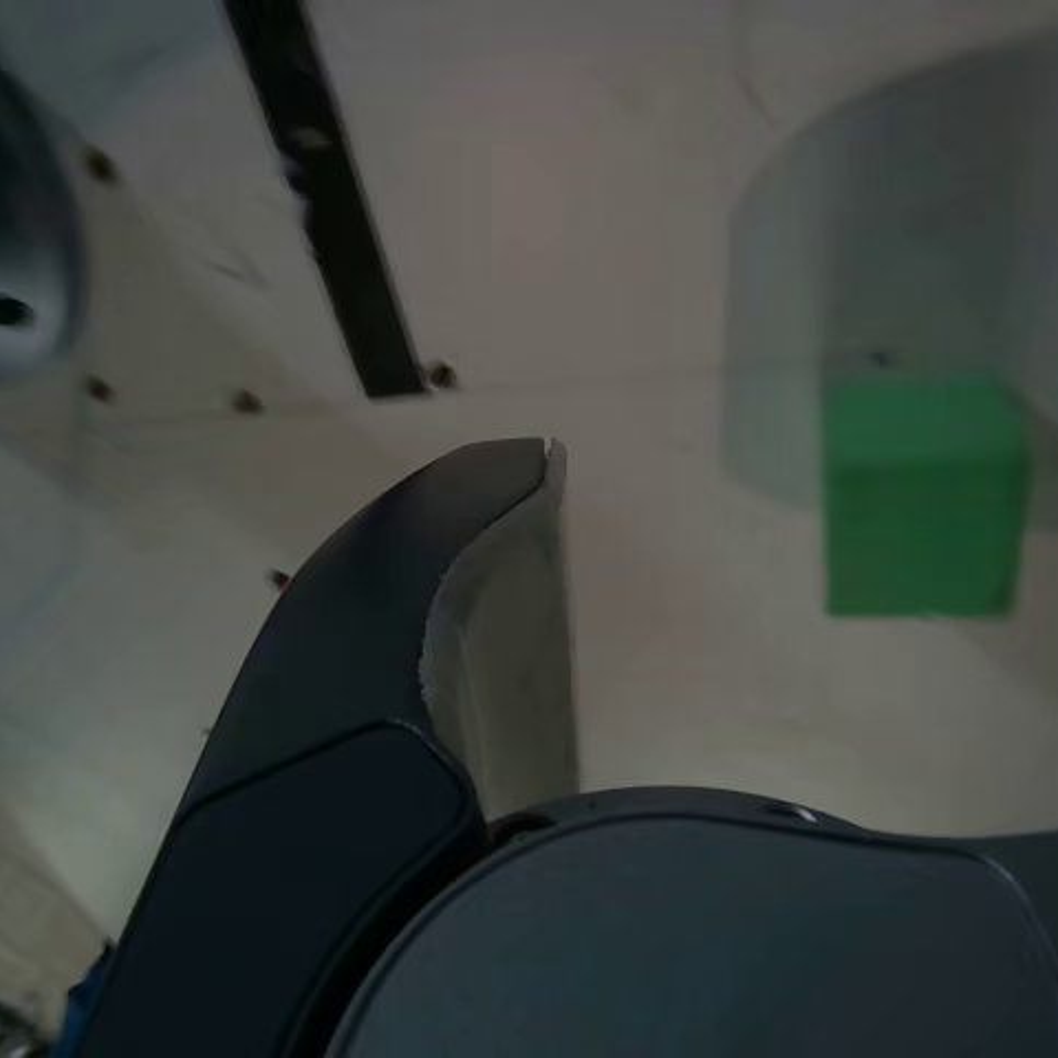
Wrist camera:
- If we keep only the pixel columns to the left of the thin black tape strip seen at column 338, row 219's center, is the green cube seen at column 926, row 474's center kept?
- no
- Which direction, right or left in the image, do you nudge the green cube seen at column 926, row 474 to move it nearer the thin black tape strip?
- left
